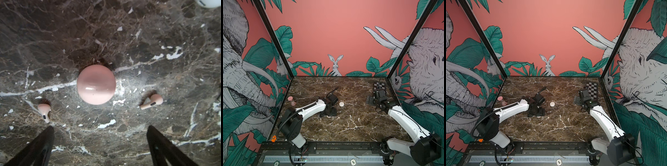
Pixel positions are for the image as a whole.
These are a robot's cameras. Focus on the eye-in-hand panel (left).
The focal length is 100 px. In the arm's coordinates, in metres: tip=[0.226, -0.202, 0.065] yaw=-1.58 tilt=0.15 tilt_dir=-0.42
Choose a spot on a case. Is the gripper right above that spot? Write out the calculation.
Case: at (96, 84)
Spot straight below the gripper: (96, 98)
Error right in the image ≈ 0.000 m
Error up in the image ≈ 0.032 m
Image right, in the arm's axes = (cos(yaw), sin(yaw)) = (cos(-1.58), sin(-1.58)) = (-0.009, -1.000)
Image up, in the arm's axes = (-sin(yaw), cos(yaw)) = (1.000, -0.009)
Move = error right · image right + error up · image up = 0.000 · (-0.009, -1.000) + 0.032 · (1.000, -0.009) = (0.032, 0.000) m
New position = tip + move = (0.226, -0.202) + (0.032, 0.000) = (0.258, -0.202) m
Distance to move = √(0.032² + 0.000²) = 0.032 m
Lined up (within 0.02 m)? 0.032 ≥ 0.02, so no
